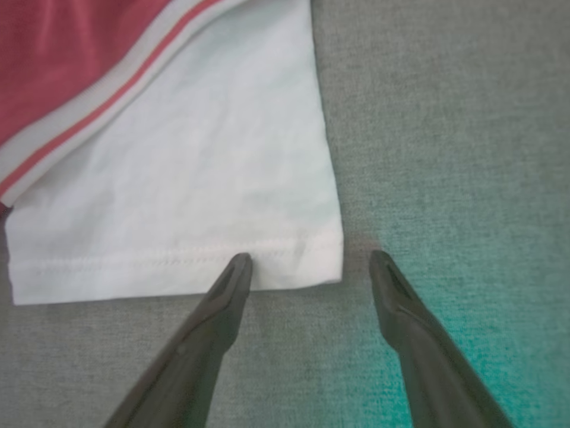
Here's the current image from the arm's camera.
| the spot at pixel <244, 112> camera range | 11.7 cm. |
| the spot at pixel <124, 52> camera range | 12.9 cm. |
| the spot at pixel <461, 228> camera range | 9.1 cm. |
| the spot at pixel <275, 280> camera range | 10.2 cm. |
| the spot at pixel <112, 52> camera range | 12.8 cm. |
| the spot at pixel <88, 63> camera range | 12.8 cm. |
